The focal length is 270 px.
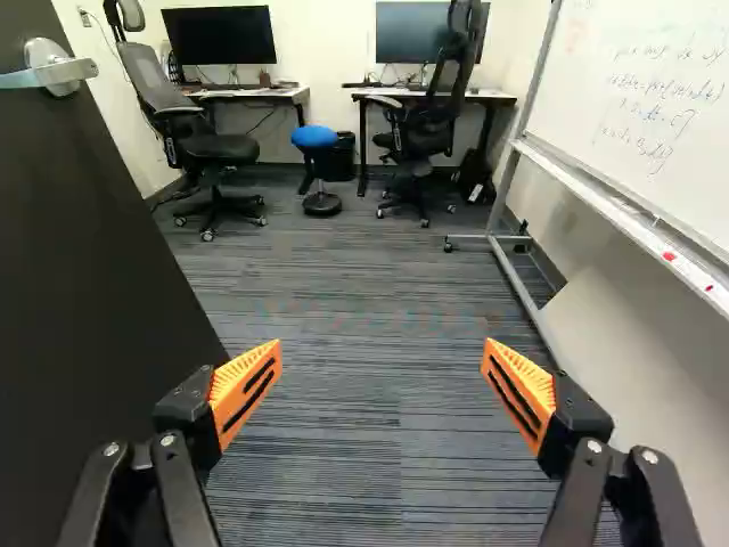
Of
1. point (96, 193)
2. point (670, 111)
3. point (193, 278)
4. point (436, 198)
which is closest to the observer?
point (96, 193)

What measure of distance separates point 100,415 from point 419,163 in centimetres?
212.6

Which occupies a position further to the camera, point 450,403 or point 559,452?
point 450,403

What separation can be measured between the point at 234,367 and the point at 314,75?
3.000 m

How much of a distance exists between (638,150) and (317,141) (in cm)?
164.9

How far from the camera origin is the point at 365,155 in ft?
8.548

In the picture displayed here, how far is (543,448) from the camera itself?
116 millimetres

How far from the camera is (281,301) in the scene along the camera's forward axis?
1.444m

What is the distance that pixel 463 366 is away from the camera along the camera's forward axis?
1.158m

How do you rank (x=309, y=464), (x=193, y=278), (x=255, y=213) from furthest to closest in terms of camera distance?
(x=255, y=213) > (x=193, y=278) > (x=309, y=464)

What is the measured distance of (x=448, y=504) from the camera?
803 mm

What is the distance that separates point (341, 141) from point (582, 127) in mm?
2055

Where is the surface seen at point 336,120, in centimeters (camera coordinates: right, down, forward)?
(-37.0, -160.6, 263.1)

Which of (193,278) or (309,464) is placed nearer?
(309,464)

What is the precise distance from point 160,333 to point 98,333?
0.163m

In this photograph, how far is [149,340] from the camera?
616 mm

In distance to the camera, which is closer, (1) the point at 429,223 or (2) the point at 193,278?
(2) the point at 193,278

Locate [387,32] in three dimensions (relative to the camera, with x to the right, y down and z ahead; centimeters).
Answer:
(10.0, -190.9, 202.3)

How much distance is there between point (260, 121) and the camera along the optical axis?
2.666 metres

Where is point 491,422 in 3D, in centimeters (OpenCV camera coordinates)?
(42.7, 50.1, 98.6)

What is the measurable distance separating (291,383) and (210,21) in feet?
8.822

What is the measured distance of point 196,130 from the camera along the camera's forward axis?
1.895m

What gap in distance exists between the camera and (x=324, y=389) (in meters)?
1.072
